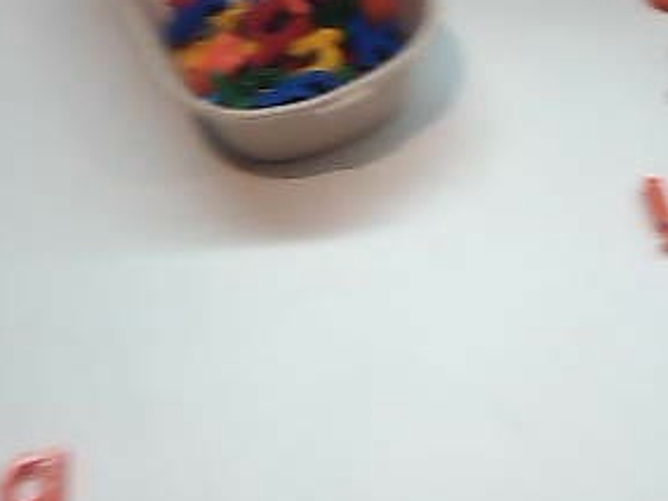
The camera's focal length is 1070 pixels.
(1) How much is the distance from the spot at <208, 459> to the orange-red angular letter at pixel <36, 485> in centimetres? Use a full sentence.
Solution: The vector from the spot at <208, 459> to the orange-red angular letter at pixel <36, 485> has a length of 5.6 centimetres.
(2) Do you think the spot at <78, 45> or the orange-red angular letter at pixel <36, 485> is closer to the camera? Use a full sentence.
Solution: Looking at the spot at <78, 45> and the orange-red angular letter at pixel <36, 485>, the camera sits closer to the orange-red angular letter at pixel <36, 485>.
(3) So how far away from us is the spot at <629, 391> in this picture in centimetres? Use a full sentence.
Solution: The picture puts the spot at <629, 391> at a depth of 36.1 centimetres.
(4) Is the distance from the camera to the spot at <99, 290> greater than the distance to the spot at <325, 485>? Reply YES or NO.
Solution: YES
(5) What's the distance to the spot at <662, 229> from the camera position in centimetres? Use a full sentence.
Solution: Along the camera's viewing axis, the spot at <662, 229> is 39.2 centimetres out.
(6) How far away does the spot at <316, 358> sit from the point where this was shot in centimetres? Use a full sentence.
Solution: The spot at <316, 358> appears at a camera distance of 38.3 centimetres.
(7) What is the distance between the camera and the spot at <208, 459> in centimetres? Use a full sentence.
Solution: The distance between the camera and the spot at <208, 459> comes out to 36.7 centimetres.
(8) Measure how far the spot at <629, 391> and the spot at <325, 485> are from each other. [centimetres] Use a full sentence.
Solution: The segment joining the spot at <629, 391> and the spot at <325, 485> has a length of 10.9 centimetres.
